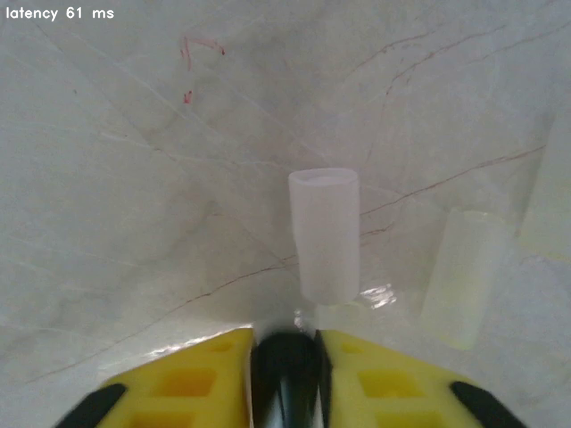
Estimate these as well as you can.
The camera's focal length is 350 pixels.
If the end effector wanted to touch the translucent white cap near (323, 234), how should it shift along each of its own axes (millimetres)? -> 10 right; 27 up; 13 forward
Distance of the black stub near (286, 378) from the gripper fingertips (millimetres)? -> 10
